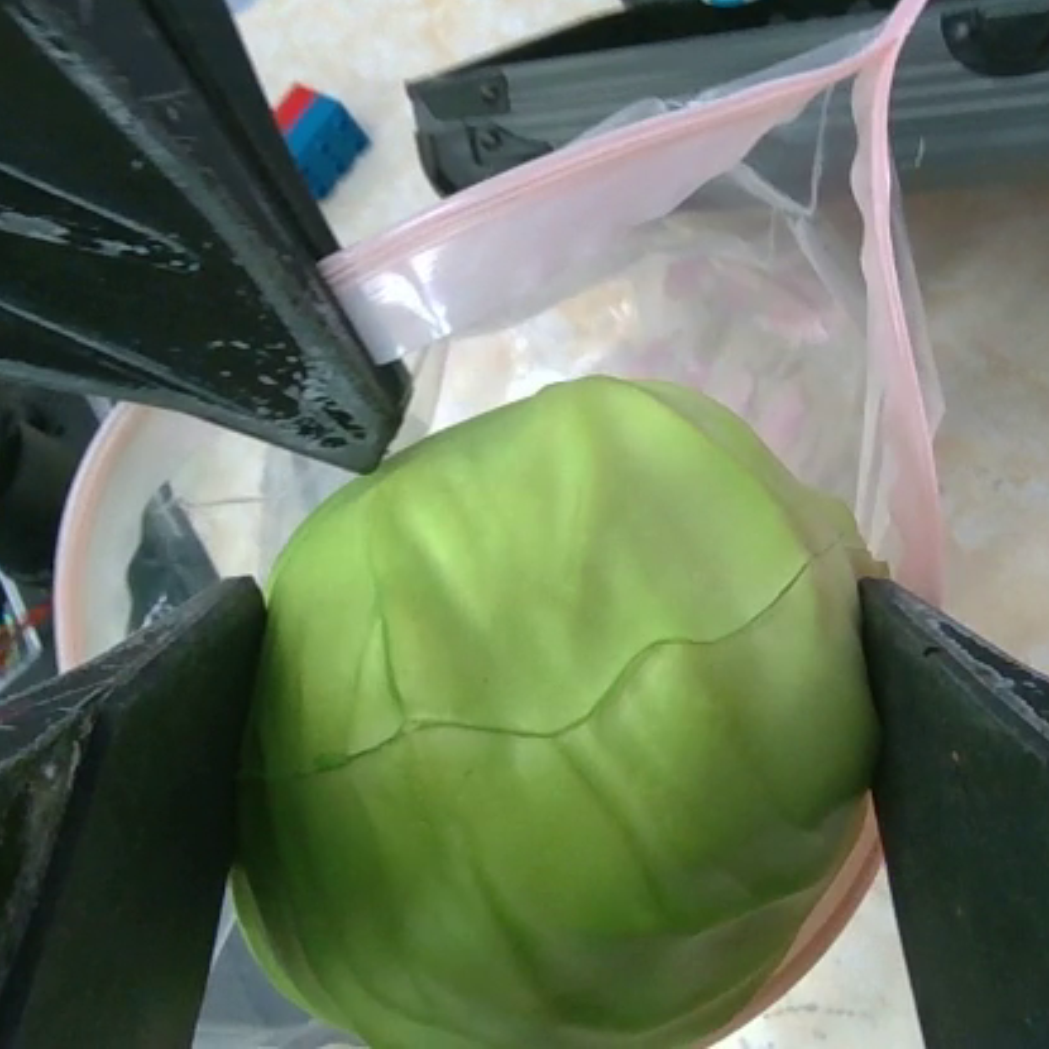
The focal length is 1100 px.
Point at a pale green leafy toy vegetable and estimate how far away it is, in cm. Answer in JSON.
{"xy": [557, 759], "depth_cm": 11.1}
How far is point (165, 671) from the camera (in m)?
0.11
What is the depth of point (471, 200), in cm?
14.1
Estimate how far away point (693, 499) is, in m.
0.13
